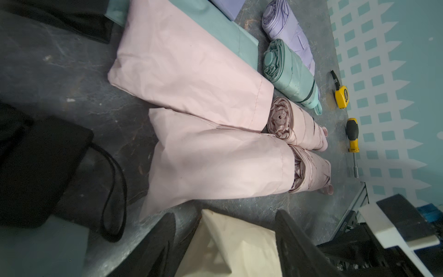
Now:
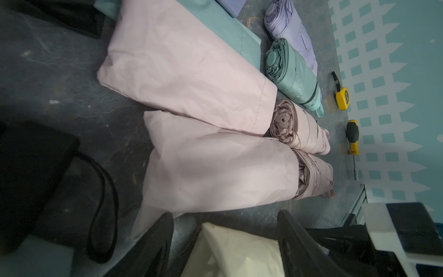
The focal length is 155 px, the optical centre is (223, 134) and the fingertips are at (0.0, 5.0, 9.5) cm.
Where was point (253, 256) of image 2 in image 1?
[249, 241]
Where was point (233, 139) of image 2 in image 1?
[231, 134]
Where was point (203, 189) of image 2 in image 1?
[202, 178]
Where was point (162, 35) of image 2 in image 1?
[164, 39]
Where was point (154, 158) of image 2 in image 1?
[158, 150]
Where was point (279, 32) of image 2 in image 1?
[276, 33]
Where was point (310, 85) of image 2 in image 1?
[307, 83]
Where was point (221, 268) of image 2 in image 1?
[219, 250]
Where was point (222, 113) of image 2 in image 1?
[221, 110]
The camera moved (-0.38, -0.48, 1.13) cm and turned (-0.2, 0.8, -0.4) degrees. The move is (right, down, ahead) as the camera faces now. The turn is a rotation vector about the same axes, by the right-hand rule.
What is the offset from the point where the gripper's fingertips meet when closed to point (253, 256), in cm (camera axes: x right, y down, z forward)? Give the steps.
Same point in image 1: (249, 241)
Lens distortion: small
Corrected for the turn = (249, 241) rotated by (0.2, -0.8, 0.4) degrees = (246, 240)
Shift in y = 240 − 256 = -16 px
Pixels from centre = 240 − 134 = 106 px
Depth = (focal length × move down − pixels from centre × move ahead) / shift = (155 × (-0.48) − 106 × 1.13) / (-16) = (-74.4 − 119.78) / (-16) = -194.18 / (-16) = 12.1 cm
Right of the camera ≈ 2.4 cm
Down from the camera ≈ 8.9 cm
Offset = (right, down, depth) − fingertips = (2.4, 8.9, 12.1) − (0.0, 5.0, 9.5) = (2.4, 3.9, 2.6) cm
Between the fingers? no
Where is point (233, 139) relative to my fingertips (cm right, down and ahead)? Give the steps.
Same point in image 1: (231, 134)
Lens distortion: small
Corrected for the turn = (231, 134) rotated by (0.2, -0.8, 0.4) degrees = (229, 134)
Shift in y = 134 − 139 = -5 px, too small to triangulate
Estimated depth ≈ 14.4 cm
Right of the camera = (x − centre x) × depth / focal length = (233 − 223) × 14.4 / 155 = 0.9 cm
Down from the camera = (y − centre y) × depth / focal length = (139 − 134) × 14.4 / 155 = 0.5 cm
Offset = (right, down, depth) − fingertips = (0.9, 0.5, 14.4) − (0.0, 5.0, 9.5) = (0.9, -4.5, 4.9) cm
Between the fingers? no
